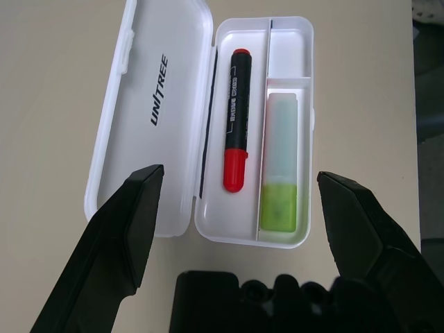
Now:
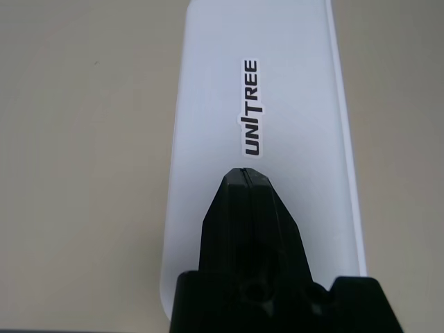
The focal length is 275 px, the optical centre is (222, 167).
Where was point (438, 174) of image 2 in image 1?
[358, 171]
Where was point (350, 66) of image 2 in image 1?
[319, 96]
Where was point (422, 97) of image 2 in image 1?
[358, 123]
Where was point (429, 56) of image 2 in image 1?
[366, 96]
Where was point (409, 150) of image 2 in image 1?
[345, 155]
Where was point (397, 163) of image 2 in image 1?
[337, 162]
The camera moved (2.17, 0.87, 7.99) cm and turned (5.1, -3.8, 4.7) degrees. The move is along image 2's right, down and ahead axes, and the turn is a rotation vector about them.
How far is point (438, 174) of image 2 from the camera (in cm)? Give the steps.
Same point in image 1: (358, 171)
Lens distortion: small
With the camera's turn undone = (358, 171) rotated by (-5.1, 3.8, -4.7) degrees = (383, 184)
Parallax in x = 383 − 438 = -55 px
Pixels from centre = 383 − 222 = 161 px
Depth = (focal length × move right − pixels from centre × move ahead) ÷ parallax = (275 × 2.17 − 161 × 7.99) ÷ (-55) = (596.75 − 1286.39) ÷ (-55) = -689.64 ÷ (-55) = 12.5 cm
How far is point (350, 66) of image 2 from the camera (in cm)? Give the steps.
Same point in image 1: (319, 96)
Lens distortion: small
With the camera's turn undone = (319, 96) rotated by (-5.1, 3.8, -4.7) degrees = (333, 112)
Parallax in y = 112 − 66 = 46 px
Pixels from centre = 112 − 167 = -55 px
Depth = (focal length × move down − pixels from centre × move ahead) ÷ parallax = (275 × 0.87 − (-55) × 7.99) ÷ 46 = (239.25 − (-439.45)) ÷ 46 = 678.7 ÷ 46 = 14.8 cm
